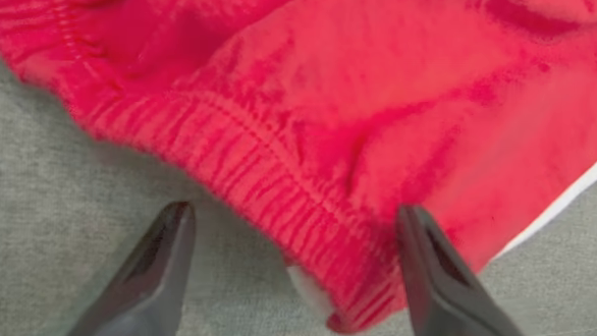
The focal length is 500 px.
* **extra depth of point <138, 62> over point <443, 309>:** 3 centimetres
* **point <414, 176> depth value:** 13 centimetres
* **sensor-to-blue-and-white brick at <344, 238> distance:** Not in view
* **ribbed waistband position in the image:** <231, 147>
